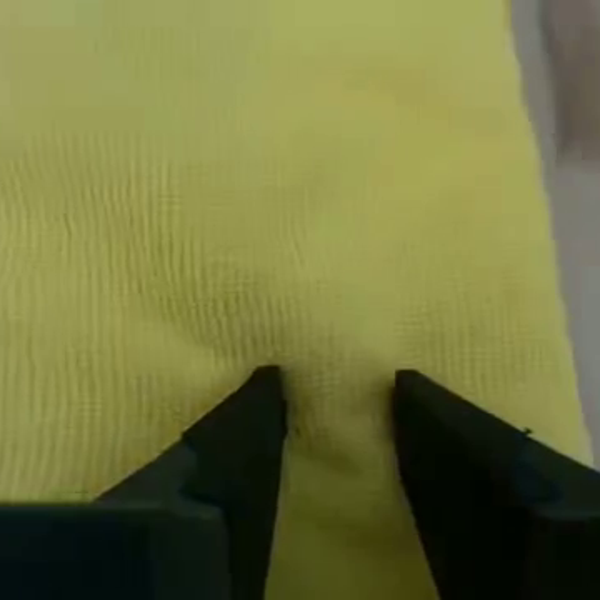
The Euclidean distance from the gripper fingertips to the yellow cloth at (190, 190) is six centimetres.
